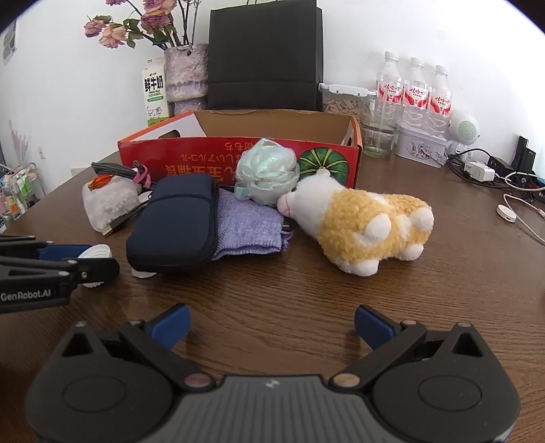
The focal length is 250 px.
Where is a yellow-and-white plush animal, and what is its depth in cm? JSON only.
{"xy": [360, 224], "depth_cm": 15.9}
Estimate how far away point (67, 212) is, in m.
0.284
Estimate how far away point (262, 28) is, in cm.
38.2
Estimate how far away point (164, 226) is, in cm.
17.9
